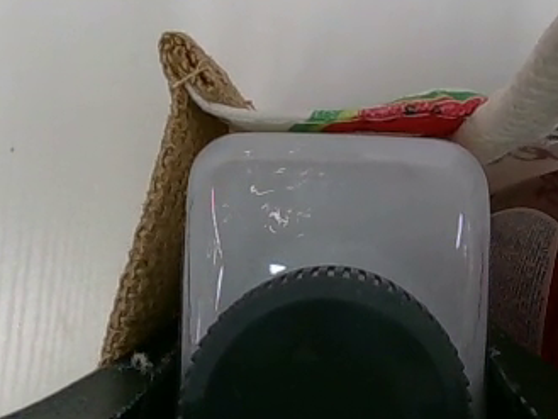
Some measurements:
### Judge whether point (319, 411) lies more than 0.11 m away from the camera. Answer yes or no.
no

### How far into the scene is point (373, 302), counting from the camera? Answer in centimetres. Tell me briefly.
Relative to the camera, point (373, 302) sits at a depth of 8.4 cm.

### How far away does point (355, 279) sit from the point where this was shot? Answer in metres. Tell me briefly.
In camera coordinates, point (355, 279) has a depth of 0.086 m.

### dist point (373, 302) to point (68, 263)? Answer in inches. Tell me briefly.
Measured in 3D, the distance from point (373, 302) to point (68, 263) is 7.9 in.

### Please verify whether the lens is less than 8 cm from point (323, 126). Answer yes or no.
no

